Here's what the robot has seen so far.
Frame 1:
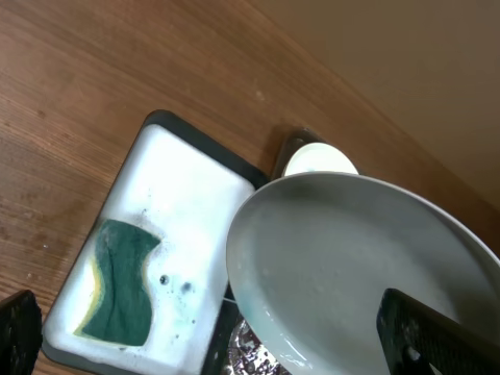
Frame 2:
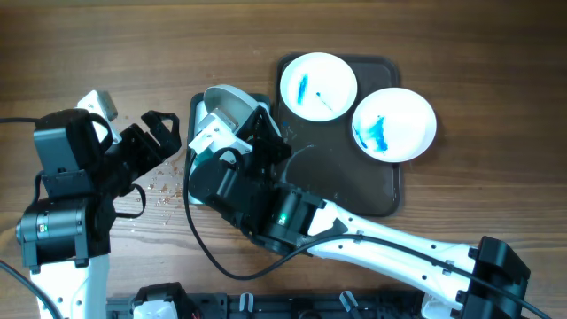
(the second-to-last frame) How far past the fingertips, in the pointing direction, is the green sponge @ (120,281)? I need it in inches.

About 7.8 inches

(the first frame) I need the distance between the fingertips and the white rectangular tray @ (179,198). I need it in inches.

About 12.3 inches

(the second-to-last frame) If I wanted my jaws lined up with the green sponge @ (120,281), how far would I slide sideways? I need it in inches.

Left: 3.6 inches

